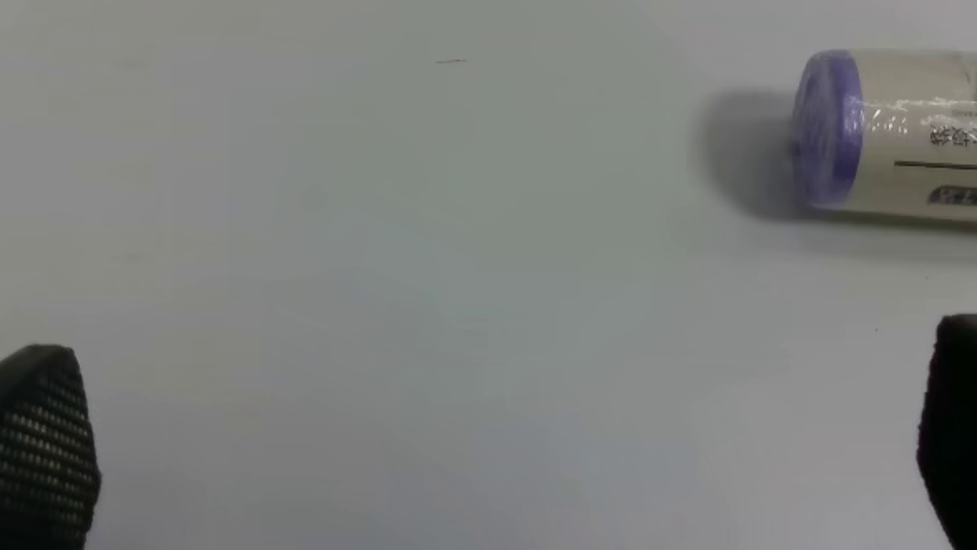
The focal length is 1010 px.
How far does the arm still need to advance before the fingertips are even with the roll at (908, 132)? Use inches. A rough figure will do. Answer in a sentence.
The remaining forward travel before the fingers are even with the roll at (908, 132) is 9 inches.
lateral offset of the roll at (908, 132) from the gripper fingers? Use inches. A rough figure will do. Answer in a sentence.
Measured sideways from the fingers, the position of the roll at (908, 132) is 6 inches right.
